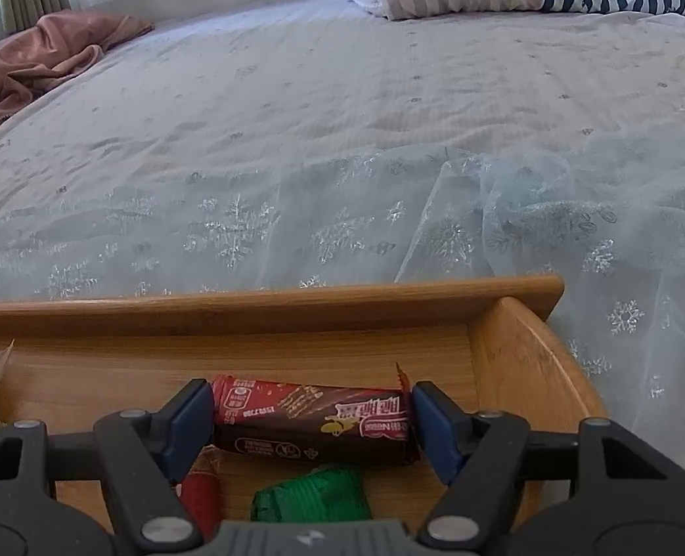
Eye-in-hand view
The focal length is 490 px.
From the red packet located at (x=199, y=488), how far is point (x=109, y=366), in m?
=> 0.092 meters.
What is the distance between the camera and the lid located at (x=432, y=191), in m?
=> I can't tell, because I don't see any lid.
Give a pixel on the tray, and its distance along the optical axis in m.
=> (x=238, y=306), 0.209 meters
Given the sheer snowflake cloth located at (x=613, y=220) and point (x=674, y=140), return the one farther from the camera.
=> Point (x=674, y=140).
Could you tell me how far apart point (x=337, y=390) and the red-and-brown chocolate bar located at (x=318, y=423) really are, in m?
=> 0.014 meters.
